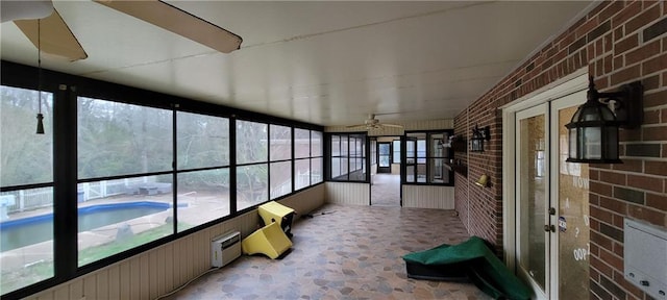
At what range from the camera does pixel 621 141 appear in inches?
47.1

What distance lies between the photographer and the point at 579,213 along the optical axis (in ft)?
6.21

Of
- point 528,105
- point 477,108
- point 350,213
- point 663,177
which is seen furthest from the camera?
point 350,213

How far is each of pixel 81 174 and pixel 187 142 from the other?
3.97 ft

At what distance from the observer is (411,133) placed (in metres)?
7.43

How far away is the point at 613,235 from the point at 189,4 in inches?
86.7

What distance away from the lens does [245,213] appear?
4574 millimetres

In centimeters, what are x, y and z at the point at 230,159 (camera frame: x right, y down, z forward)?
(-164, 16, 436)

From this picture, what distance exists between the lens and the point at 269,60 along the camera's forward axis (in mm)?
2094

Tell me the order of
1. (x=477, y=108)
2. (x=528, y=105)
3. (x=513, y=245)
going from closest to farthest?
(x=528, y=105), (x=513, y=245), (x=477, y=108)

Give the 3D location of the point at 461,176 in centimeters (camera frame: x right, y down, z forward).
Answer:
(272, 57, 579)

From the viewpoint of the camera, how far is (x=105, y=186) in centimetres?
267

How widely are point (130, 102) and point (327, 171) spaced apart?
19.1 feet

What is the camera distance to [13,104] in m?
2.04

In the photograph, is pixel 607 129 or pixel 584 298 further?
pixel 584 298

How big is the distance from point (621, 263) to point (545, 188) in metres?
1.27

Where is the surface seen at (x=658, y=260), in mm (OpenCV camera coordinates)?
(1190, 407, 997)

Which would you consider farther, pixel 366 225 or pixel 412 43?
pixel 366 225

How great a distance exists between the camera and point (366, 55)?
199 centimetres

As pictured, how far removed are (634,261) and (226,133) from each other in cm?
438

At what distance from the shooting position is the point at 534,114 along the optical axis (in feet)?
8.27

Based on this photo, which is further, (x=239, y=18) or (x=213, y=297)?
(x=213, y=297)

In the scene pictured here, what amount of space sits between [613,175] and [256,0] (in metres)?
1.81
